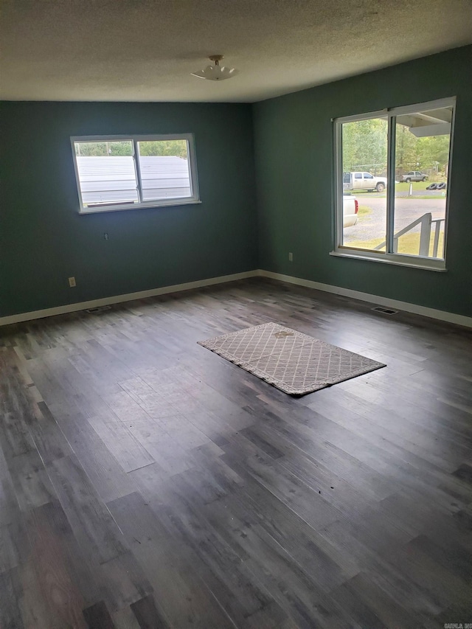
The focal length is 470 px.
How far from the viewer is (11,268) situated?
5211 mm

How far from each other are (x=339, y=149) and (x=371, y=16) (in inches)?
96.6

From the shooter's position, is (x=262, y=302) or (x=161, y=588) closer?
(x=161, y=588)

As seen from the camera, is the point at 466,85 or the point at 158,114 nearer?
the point at 466,85

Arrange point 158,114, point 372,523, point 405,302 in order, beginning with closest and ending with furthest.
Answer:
1. point 372,523
2. point 405,302
3. point 158,114

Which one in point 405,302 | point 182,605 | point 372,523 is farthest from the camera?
point 405,302

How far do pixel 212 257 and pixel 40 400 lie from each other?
364 cm

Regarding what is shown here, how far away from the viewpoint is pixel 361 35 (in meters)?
3.25

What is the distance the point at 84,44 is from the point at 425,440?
3173 mm

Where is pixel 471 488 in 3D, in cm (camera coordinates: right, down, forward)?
(109, 80, 216)

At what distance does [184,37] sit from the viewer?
9.85 feet

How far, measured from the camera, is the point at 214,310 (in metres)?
5.35

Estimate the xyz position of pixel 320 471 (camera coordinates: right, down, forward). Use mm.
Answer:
(426, 792, 2363)

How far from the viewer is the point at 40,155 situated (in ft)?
17.0

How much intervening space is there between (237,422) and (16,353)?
8.32ft

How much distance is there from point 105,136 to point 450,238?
13.0ft

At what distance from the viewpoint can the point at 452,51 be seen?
3.90 meters

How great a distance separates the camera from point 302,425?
281 cm

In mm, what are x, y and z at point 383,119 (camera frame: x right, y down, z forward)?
(1480, -1949, 4695)

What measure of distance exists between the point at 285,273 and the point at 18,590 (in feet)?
17.1

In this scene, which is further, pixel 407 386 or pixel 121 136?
pixel 121 136

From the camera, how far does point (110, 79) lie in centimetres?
412

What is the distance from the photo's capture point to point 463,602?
5.28 feet
